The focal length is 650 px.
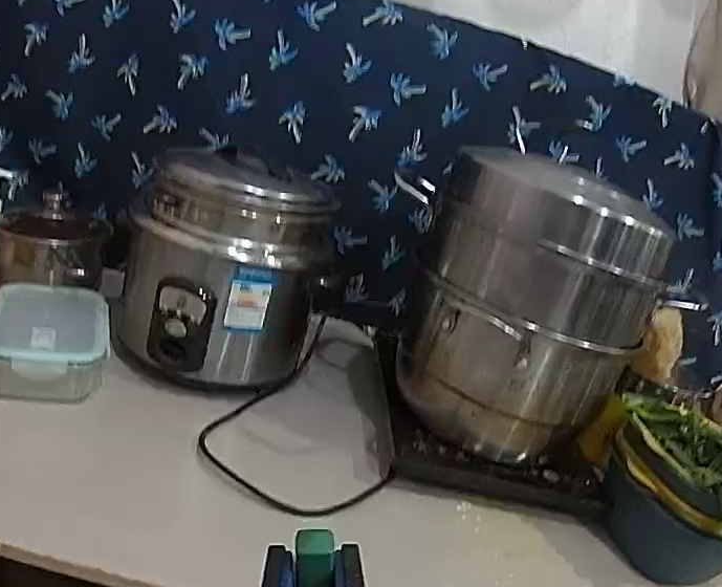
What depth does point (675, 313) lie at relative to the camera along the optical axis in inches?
32.20

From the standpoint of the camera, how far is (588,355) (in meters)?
0.645

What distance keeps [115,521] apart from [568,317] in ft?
1.550

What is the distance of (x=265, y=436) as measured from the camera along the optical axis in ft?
2.288

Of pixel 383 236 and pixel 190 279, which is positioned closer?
pixel 190 279

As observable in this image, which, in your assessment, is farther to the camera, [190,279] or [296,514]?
[190,279]

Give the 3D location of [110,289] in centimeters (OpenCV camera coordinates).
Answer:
(-37.3, -1.3, 91.8)

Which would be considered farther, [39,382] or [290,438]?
[290,438]

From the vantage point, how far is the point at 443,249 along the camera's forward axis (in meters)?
0.701

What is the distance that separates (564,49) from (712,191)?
0.338 meters

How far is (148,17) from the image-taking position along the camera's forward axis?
857mm

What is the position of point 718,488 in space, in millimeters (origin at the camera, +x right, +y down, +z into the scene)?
(373, 185, 570)

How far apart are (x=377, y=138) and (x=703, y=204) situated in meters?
0.539

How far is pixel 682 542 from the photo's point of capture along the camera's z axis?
60.4cm

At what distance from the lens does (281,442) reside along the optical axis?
2.285 feet

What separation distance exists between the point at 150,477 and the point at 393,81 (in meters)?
0.638

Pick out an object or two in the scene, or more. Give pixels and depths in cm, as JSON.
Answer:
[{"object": "steel steamer pot", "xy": [532, 303], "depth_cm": 63.4}, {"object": "grey counter", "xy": [124, 471], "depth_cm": 56.8}, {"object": "rice cooker", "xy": [223, 272], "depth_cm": 68.5}]

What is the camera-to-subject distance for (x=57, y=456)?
1.820 ft
